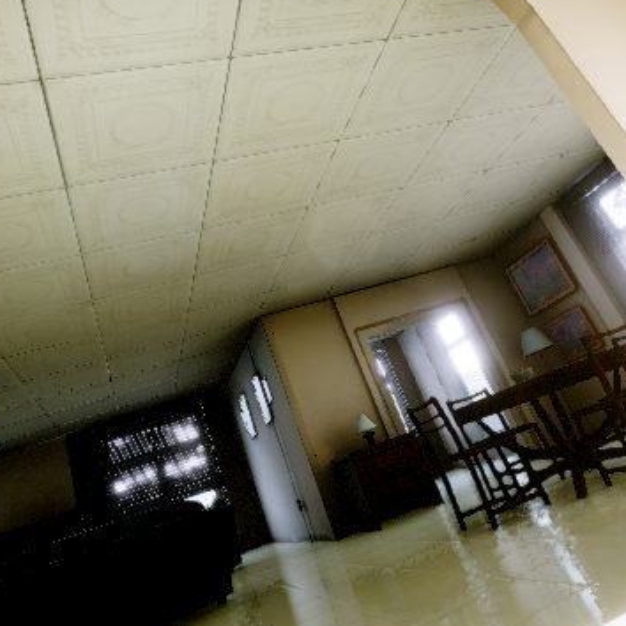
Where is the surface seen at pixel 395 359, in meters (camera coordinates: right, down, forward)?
(1.68, 0.88, 12.44)

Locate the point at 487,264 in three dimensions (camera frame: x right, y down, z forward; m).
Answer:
(2.64, -0.82, 8.94)

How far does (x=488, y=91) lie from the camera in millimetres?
4294

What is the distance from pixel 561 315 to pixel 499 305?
89cm

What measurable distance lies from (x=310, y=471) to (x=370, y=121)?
15.2 feet

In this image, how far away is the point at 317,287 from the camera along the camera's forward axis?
7.41m

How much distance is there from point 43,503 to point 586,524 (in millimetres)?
8969

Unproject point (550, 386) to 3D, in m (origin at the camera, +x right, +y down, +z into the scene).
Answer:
(1.64, 0.47, 4.26)

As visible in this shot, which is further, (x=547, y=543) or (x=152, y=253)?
(x=152, y=253)

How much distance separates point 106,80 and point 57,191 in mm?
1040

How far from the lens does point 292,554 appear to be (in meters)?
7.34

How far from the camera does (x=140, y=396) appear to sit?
9595 mm

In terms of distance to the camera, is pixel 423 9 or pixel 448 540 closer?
pixel 423 9

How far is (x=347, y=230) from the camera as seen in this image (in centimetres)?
594

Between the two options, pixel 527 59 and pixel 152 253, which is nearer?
pixel 527 59

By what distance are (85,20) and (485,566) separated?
336cm

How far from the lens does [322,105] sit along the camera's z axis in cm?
367

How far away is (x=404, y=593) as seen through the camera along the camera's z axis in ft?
10.9

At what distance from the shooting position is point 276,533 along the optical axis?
10017mm

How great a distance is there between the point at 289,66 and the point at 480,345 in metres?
6.06

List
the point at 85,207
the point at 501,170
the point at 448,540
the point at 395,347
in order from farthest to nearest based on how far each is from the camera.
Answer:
the point at 395,347 > the point at 501,170 > the point at 448,540 > the point at 85,207

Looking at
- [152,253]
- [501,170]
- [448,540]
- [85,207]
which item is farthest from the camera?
[501,170]

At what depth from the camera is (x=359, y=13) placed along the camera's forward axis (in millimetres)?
2972
